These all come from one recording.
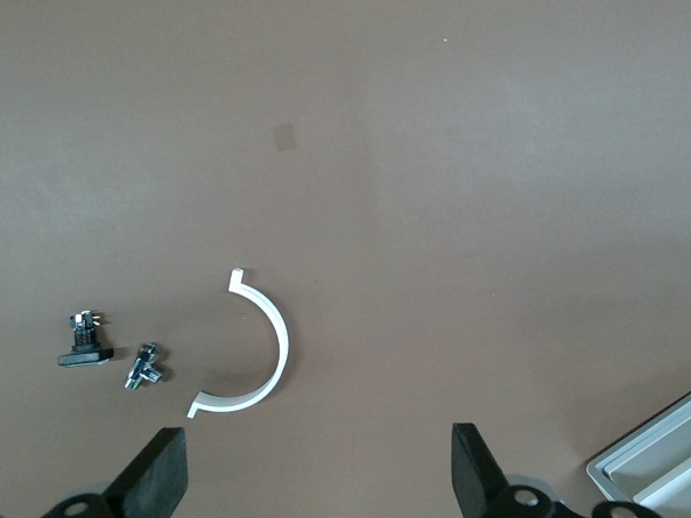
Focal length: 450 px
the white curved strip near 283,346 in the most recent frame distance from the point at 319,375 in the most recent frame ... 6.1 centimetres
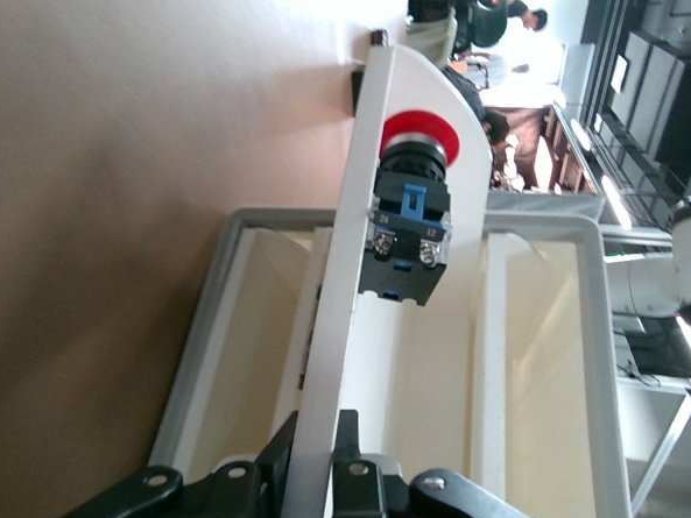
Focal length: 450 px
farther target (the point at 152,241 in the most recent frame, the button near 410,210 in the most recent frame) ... The point at 152,241 in the most recent frame
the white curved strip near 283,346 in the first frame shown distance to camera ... 54.7 centimetres
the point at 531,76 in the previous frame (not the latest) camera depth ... 51.9 centimetres
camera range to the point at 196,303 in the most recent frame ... 34.5 centimetres
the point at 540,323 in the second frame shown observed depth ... 37.2 centimetres
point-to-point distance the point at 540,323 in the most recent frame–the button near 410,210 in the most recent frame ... 25.1 centimetres
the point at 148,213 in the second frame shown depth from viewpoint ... 28.3 centimetres
